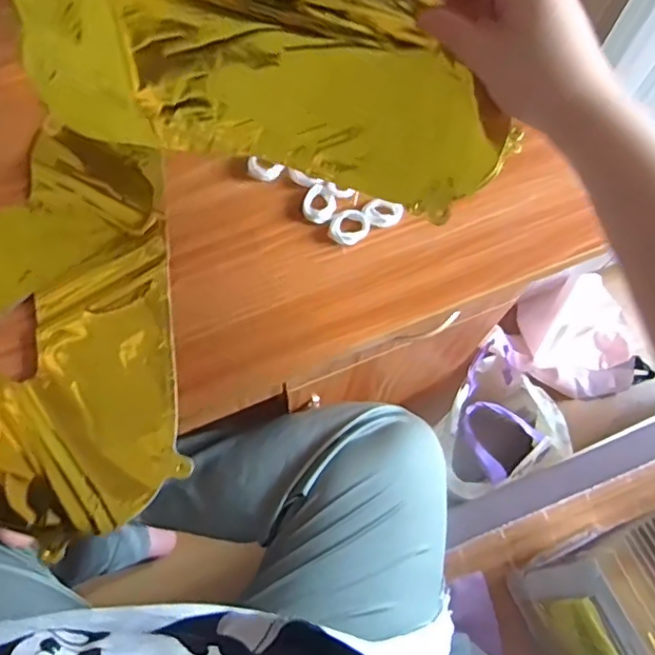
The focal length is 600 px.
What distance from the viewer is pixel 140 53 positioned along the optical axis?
1.408ft

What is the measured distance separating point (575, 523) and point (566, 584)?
4.68 inches

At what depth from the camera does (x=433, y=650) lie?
2.098 feet

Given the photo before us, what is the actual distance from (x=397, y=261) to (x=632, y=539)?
1.356ft

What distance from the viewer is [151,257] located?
1.615 feet

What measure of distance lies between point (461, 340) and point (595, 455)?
8.79 inches

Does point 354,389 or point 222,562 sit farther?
point 222,562

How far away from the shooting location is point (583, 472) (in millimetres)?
772

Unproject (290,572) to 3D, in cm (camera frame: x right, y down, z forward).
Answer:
(-3.8, 25.0, 61.0)

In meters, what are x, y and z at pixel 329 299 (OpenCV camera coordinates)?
(0.001, -0.023, 0.483)

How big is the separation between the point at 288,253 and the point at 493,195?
188 millimetres

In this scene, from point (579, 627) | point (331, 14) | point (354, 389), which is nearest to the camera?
point (331, 14)

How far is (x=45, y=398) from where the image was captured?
1.489 feet

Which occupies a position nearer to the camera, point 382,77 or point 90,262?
point 382,77

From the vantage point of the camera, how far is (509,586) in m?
0.73

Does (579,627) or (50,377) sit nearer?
(50,377)

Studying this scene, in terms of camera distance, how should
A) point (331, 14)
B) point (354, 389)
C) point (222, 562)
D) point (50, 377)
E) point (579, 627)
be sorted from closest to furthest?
point (331, 14)
point (50, 377)
point (579, 627)
point (354, 389)
point (222, 562)

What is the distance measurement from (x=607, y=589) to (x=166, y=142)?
59.8 cm

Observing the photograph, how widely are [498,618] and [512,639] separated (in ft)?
0.09

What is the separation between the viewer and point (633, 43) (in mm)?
521

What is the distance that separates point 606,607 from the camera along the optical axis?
1.978 ft

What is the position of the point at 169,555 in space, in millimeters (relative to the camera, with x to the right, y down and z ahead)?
(-296, 426, 1117)

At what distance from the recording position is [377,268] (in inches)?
19.54
